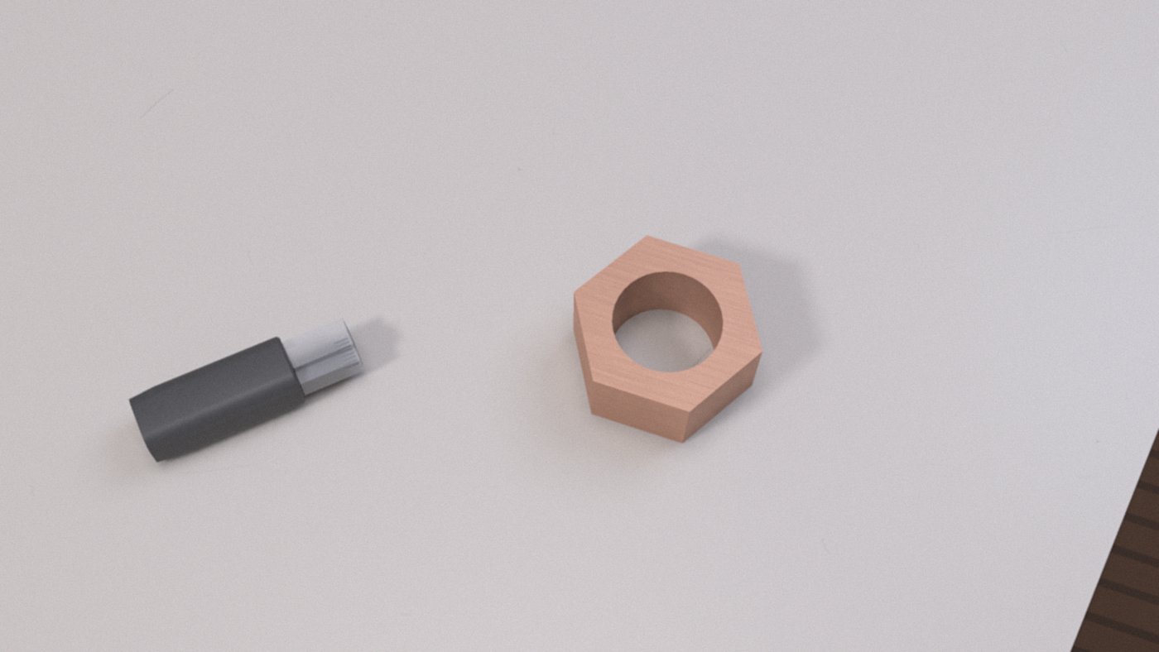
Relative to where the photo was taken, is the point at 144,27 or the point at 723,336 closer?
the point at 723,336

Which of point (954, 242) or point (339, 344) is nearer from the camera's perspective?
point (339, 344)

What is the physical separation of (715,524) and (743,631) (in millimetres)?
25

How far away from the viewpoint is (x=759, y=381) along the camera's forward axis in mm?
357

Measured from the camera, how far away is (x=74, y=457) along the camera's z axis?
1.140ft

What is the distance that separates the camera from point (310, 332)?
1.148 ft

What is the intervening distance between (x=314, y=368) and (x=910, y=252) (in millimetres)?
146

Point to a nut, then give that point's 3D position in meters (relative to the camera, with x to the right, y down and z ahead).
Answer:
(681, 292), at (0.024, -0.008, 0.355)

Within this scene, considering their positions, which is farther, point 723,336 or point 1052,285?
point 1052,285

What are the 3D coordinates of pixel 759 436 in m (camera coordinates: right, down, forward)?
(0.042, 0.026, 0.352)

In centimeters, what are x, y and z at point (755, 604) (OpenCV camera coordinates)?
(3.9, 6.1, 33.5)

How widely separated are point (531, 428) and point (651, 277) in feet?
0.146

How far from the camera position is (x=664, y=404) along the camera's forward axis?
1.092ft

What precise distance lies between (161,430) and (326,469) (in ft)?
0.123

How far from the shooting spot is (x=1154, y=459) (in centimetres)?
127.2

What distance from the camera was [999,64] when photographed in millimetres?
395

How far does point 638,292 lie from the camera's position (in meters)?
0.353

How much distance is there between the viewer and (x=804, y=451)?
350 millimetres
